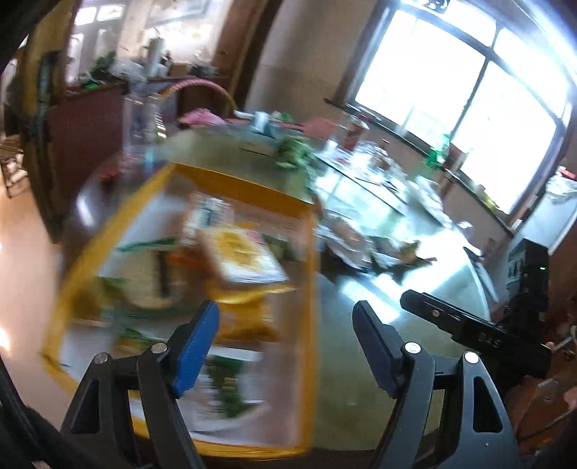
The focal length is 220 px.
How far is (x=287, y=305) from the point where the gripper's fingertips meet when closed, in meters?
0.111

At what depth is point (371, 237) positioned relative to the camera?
0.364 meters

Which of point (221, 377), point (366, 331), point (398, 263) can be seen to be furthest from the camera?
point (398, 263)

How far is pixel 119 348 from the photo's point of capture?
13.5 cm

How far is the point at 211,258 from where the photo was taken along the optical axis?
189 mm

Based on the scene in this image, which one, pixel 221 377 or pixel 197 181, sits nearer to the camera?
pixel 221 377

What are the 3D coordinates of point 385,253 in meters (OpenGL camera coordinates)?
(0.172, -0.016, -0.356)

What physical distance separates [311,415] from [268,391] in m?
0.047

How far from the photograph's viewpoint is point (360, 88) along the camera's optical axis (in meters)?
1.378

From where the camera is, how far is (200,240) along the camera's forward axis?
0.672 feet

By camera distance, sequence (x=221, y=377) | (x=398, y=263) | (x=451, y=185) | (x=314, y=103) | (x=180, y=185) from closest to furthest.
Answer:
(x=221, y=377) → (x=180, y=185) → (x=398, y=263) → (x=451, y=185) → (x=314, y=103)

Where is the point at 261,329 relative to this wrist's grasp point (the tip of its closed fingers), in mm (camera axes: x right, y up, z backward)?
(-20, -39, -51)

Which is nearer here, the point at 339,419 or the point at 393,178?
the point at 339,419

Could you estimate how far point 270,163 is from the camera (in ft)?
1.562

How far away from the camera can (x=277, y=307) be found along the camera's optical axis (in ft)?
0.757

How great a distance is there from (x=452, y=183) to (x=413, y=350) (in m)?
0.935

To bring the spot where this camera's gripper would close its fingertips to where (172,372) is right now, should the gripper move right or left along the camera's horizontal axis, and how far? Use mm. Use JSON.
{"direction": "left", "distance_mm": 40}

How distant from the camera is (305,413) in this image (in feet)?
0.448

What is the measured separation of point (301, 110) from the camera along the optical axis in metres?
1.617

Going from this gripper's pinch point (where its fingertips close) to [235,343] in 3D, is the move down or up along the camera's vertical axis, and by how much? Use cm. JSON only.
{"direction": "down", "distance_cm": 5.1}

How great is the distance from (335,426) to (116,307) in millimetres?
254

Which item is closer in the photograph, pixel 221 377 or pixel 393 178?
pixel 221 377

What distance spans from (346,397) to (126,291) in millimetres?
261

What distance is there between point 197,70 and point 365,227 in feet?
4.730

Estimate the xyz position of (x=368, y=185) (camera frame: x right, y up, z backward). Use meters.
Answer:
(0.239, 0.169, -0.594)

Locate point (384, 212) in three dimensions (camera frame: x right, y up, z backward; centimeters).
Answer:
(25.0, 8.0, -51.7)

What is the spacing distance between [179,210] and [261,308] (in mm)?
181
